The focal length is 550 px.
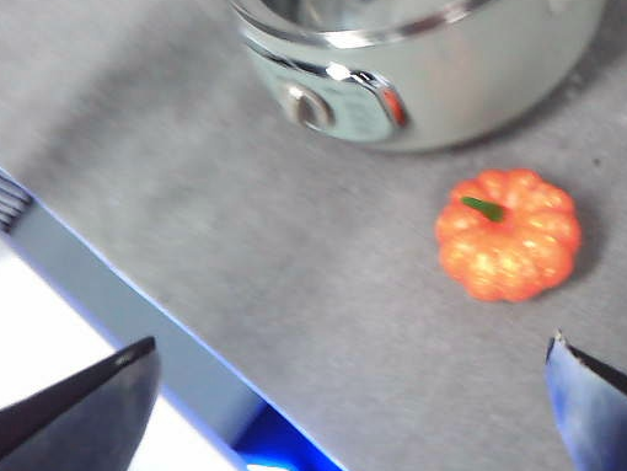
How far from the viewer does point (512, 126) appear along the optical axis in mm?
385

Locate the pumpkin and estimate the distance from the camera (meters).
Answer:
[508,234], 0.306 meters

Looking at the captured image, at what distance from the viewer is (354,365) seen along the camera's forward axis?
365mm

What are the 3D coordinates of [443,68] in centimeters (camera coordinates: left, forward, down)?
(-7.1, 30.0, -9.1)

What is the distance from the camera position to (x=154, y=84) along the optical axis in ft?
1.758

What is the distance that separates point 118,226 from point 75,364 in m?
0.117

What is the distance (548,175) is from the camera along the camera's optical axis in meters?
0.362

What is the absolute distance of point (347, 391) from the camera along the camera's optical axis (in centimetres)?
36.1

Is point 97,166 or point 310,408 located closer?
point 310,408

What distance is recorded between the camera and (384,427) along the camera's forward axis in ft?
1.127

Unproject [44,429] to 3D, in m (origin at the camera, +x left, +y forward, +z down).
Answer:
(0.042, 0.089, 0.030)

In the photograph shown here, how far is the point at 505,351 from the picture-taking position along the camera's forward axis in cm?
33.3

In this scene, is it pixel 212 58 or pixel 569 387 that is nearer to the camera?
pixel 569 387

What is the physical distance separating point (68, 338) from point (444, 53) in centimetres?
36.0

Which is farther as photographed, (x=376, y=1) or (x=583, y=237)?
(x=376, y=1)

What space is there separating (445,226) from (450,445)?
13.1 centimetres

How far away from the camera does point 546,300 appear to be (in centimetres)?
33.4

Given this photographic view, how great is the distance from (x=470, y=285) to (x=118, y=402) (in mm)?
245
